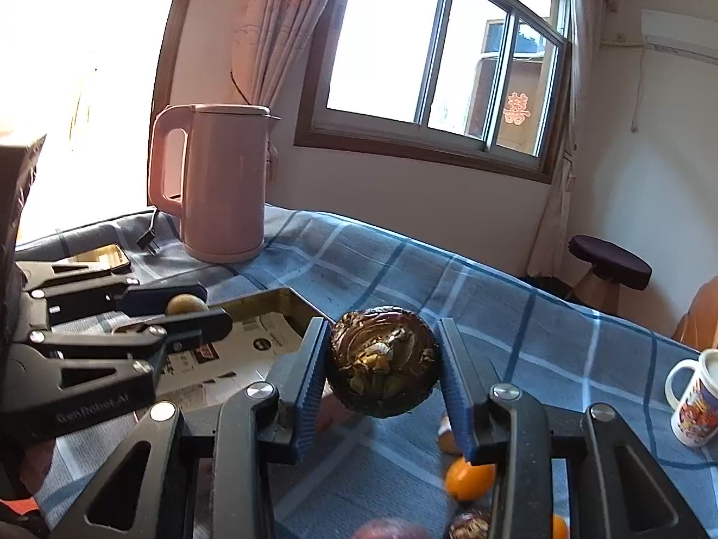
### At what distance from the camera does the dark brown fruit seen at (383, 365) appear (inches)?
3.6 inches, roughly.

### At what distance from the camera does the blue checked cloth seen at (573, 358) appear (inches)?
13.8 inches, roughly.

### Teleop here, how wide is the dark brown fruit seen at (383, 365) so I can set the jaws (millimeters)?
It's about 35 millimeters across.

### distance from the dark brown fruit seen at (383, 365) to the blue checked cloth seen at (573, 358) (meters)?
I'd say 0.372 meters.

